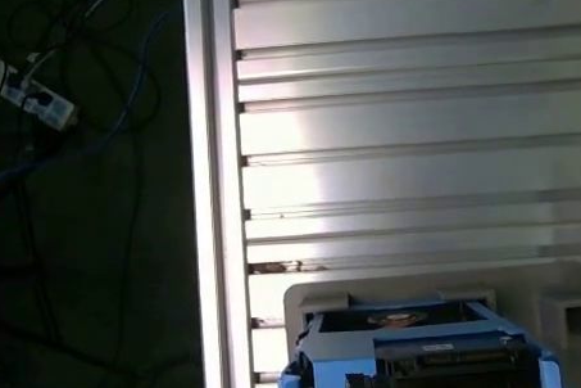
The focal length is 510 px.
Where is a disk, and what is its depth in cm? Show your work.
Position in the image: (436, 360)
Endpoints: (286, 366), (547, 347)
Size in pixels = √((547 - 286)² + (366 - 347)²) = 262 px
Physical size ≈ 11.6 cm
Distance = focal length · physical size / size in pixels = 510 · 11.6 / 262 = 22.6 cm
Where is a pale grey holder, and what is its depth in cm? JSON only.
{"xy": [571, 312], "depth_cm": 34.2}
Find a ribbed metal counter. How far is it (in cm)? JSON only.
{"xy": [436, 81], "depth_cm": 37.2}
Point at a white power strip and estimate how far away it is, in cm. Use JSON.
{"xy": [31, 97], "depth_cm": 120.8}
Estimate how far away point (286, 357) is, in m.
0.371
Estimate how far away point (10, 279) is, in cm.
122.3
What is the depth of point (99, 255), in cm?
121.8
